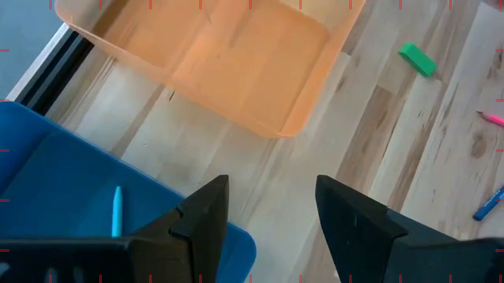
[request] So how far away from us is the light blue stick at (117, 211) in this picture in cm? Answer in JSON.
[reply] {"estimate_cm": 26.2}
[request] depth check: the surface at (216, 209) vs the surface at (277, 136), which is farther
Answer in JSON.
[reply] {"estimate": "surface at (277, 136)"}
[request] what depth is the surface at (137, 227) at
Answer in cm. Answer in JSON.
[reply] {"estimate_cm": 26.7}
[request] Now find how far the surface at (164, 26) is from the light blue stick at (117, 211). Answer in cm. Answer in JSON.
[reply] {"estimate_cm": 21.9}
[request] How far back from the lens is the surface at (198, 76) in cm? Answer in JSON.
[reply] {"estimate_cm": 30.2}
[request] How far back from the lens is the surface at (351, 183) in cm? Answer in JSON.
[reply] {"estimate_cm": 29.9}
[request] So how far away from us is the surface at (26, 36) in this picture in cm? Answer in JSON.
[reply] {"estimate_cm": 28.5}
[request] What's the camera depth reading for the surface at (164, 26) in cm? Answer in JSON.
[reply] {"estimate_cm": 30.7}
